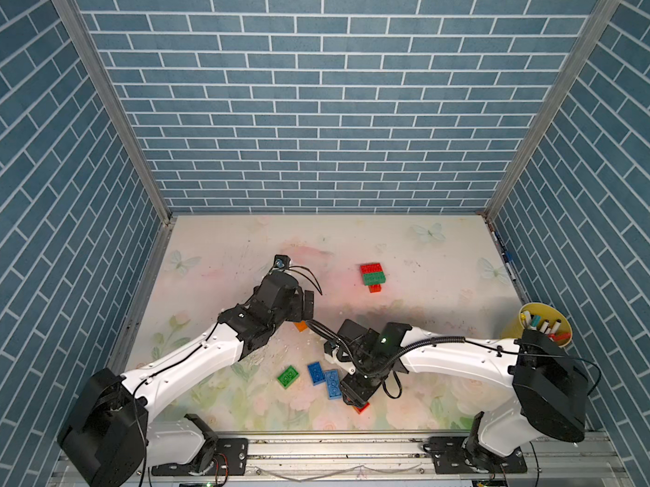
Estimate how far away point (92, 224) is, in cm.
86.3
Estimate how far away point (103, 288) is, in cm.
90.6
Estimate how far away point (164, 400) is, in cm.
45.6
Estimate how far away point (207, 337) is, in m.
0.538
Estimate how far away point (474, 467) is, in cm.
72.4
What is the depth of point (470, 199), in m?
1.234
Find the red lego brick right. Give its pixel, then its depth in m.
(372, 268), 1.039 m
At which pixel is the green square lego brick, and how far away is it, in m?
(287, 377), 0.852 m
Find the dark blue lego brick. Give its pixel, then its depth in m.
(317, 374), 0.856 m
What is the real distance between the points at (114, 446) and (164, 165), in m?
0.897
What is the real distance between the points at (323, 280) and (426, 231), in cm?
41.8
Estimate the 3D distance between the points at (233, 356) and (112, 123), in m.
0.786
